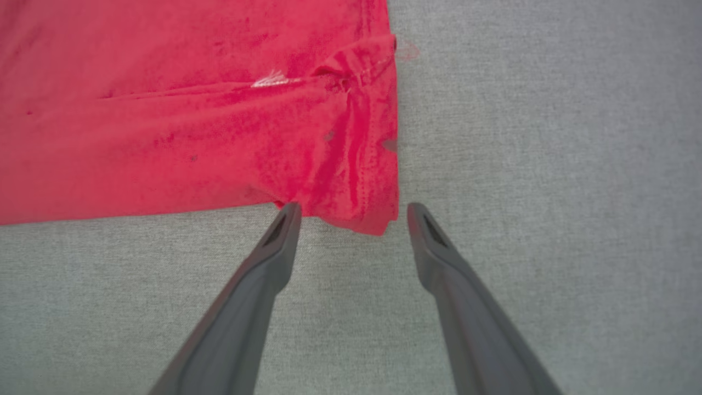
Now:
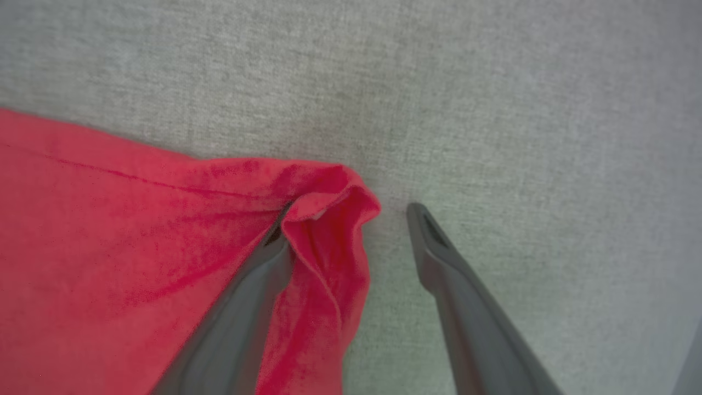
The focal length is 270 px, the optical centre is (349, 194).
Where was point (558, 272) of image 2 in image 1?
[558, 46]
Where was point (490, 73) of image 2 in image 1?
out of view
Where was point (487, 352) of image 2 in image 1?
on the gripper
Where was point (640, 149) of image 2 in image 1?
out of view
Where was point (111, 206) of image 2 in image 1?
[264, 41]
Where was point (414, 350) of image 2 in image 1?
[464, 109]
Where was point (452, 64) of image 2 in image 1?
out of view
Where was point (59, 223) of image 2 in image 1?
[238, 53]
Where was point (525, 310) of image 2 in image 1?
[544, 74]
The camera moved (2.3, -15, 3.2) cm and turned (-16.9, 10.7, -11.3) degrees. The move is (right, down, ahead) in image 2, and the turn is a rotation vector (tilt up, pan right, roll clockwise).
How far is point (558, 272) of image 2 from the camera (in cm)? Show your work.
In image 1: (558, 46)
Lens distortion: too large to triangulate
Depth by eye ≈ 12.3 cm
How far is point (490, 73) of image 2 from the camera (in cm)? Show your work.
In image 1: out of view, so can't triangulate
Depth by eye ≈ 10.3 cm
